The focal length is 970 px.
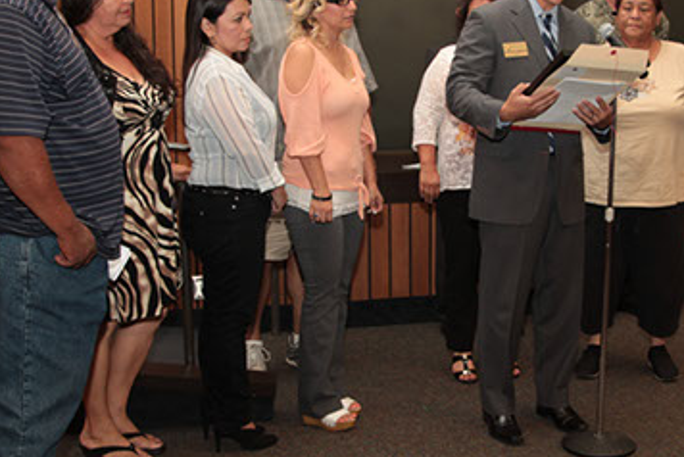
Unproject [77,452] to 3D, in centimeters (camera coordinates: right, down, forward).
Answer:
(-83, 71, 321)

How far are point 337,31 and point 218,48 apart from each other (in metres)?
0.40

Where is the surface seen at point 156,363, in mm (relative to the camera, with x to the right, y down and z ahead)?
(-653, 480, 3546)

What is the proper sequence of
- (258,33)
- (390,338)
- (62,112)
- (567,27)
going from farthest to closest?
(390,338) > (258,33) > (567,27) > (62,112)

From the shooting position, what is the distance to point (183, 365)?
3547 millimetres

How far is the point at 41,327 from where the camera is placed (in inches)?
85.4

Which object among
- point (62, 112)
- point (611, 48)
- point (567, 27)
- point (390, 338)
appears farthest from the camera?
point (390, 338)

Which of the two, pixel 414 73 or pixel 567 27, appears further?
pixel 414 73

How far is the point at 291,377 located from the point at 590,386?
122 cm

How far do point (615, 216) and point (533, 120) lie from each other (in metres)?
1.20

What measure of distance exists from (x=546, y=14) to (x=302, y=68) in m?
0.80

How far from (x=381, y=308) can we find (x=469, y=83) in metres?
2.19

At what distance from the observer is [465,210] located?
3925 millimetres

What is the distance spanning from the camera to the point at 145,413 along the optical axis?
3.44 metres

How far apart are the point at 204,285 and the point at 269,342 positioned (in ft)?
5.35

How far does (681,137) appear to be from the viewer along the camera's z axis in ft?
12.2

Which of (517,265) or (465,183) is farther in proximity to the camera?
(465,183)

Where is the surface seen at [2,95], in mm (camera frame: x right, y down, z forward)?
(-668, -266, 1994)

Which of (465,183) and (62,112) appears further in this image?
(465,183)

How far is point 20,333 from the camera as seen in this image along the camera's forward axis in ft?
7.05

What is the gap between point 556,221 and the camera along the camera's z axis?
3.14 metres

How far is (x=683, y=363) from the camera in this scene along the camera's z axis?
162 inches

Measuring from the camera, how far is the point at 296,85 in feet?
9.97
